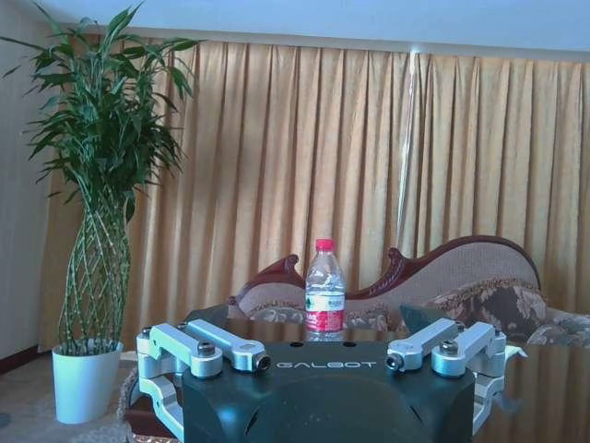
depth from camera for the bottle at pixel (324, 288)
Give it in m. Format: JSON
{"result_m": 0.587}
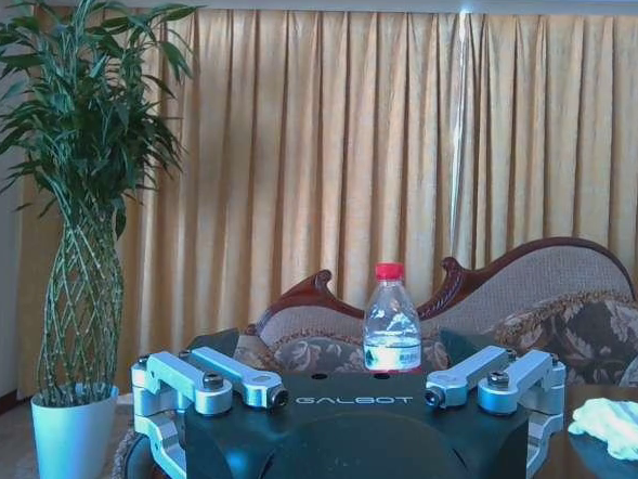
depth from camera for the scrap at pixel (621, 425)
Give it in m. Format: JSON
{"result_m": 0.490}
